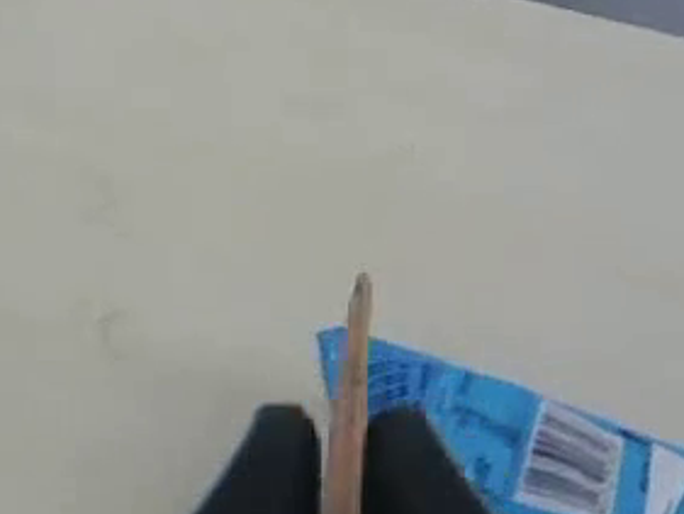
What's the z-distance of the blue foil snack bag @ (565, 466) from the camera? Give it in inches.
That's 15.4 in.
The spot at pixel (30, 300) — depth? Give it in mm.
Somewhere near 434 mm.
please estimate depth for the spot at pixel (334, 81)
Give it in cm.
Around 54.3 cm.
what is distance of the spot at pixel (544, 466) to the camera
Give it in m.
It's about 0.389 m away.
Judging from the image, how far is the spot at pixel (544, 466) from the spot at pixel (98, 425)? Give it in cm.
It's about 14.7 cm.
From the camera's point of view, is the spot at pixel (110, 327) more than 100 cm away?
No
